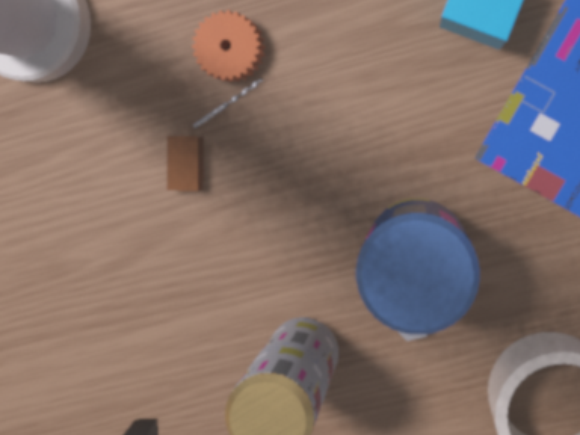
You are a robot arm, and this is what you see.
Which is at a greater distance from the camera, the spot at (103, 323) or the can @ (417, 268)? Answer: spot at (103, 323)
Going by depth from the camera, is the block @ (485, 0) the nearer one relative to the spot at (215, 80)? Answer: yes
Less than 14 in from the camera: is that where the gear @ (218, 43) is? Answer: no
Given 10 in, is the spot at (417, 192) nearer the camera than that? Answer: no
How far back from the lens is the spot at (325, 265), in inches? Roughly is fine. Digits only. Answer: 21
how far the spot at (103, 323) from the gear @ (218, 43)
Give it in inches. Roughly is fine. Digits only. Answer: 9
